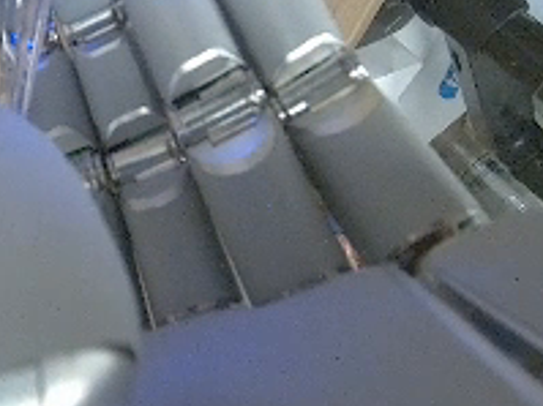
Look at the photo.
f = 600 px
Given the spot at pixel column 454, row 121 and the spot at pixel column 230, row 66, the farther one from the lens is the spot at pixel column 454, row 121.
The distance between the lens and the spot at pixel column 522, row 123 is 68.0 cm.
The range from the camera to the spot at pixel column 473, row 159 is 112.5 cm.
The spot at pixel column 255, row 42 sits 11.5 cm from the camera.
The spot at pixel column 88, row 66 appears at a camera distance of 11.6 cm.
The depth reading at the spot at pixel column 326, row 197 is 11.1 cm.
